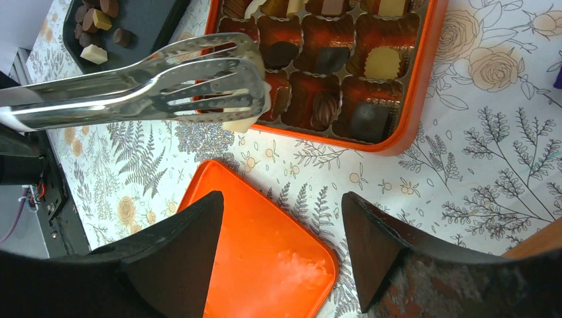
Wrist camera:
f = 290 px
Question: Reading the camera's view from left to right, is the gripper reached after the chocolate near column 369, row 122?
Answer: No.

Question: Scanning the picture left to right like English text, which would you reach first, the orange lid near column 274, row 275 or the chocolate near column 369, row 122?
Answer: The orange lid.

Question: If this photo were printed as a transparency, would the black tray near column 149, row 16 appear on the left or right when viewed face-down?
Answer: Right.

